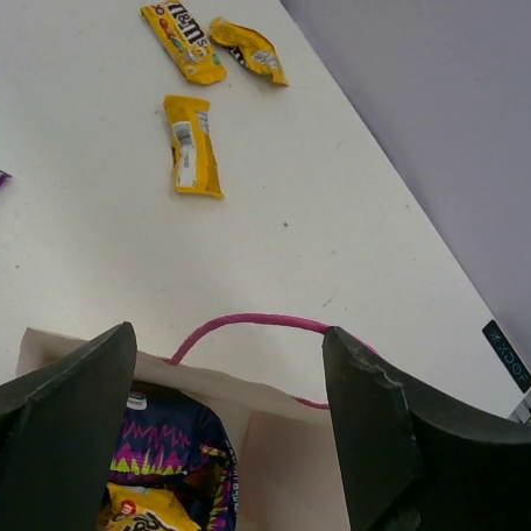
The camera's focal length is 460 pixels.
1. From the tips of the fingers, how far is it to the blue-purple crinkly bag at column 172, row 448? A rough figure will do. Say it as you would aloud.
eighteen centimetres
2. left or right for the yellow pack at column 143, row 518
left
